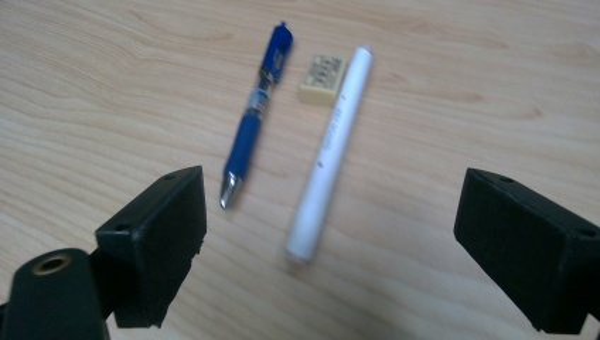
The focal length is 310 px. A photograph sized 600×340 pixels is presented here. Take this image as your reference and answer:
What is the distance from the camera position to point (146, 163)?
168 mm

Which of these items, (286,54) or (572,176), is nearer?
(572,176)

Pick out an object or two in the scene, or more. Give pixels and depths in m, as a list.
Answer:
- white pen (330,149): 0.155 m
- small cream eraser (321,70): 0.185 m
- blue pen (256,111): 0.173 m

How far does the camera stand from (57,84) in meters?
0.21

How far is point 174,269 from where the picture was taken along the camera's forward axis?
0.07 meters

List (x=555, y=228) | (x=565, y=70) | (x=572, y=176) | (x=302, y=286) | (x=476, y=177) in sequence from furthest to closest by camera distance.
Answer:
(x=565, y=70), (x=572, y=176), (x=302, y=286), (x=476, y=177), (x=555, y=228)

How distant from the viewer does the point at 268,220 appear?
14.8 centimetres

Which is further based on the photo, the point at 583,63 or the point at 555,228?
the point at 583,63

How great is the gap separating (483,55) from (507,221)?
0.18m

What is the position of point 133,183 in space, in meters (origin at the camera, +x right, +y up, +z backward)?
(-0.087, -0.007, -0.162)

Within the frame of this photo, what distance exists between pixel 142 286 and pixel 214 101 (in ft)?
0.48

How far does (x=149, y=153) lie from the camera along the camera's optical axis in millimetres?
172

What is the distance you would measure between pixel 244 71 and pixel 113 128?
8.8 centimetres

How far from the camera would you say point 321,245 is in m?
0.14

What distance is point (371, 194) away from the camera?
15.3 centimetres

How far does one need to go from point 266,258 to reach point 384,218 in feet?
0.19

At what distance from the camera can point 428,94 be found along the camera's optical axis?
0.622 feet

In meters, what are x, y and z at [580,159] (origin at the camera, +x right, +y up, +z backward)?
(0.148, 0.005, -0.160)
